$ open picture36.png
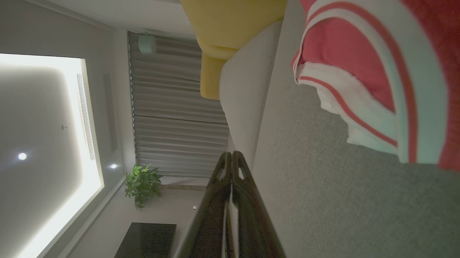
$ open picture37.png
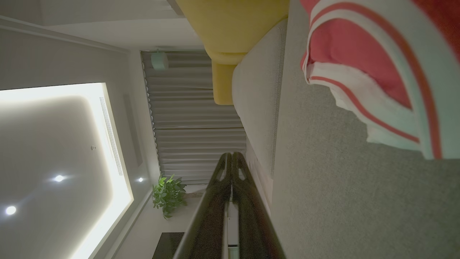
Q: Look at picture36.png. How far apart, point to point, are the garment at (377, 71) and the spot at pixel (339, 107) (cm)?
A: Roughly 3 centimetres
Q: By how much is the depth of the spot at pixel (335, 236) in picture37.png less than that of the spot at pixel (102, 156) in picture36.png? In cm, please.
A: 298 centimetres
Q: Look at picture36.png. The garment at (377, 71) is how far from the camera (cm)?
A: Roughly 9 centimetres
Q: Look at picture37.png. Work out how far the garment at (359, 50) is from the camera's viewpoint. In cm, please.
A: Roughly 10 centimetres
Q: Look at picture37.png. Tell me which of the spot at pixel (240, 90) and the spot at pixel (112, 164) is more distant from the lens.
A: The spot at pixel (112, 164)
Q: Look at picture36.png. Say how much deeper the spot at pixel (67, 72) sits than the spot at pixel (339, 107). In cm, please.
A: Roughly 213 centimetres
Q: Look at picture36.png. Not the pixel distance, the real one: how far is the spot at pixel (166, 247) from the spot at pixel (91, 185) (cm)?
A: Roughly 174 centimetres
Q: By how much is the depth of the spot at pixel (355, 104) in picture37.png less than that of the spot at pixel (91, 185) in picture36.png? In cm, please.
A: 285 centimetres
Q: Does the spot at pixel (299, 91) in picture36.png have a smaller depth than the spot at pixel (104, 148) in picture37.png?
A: Yes
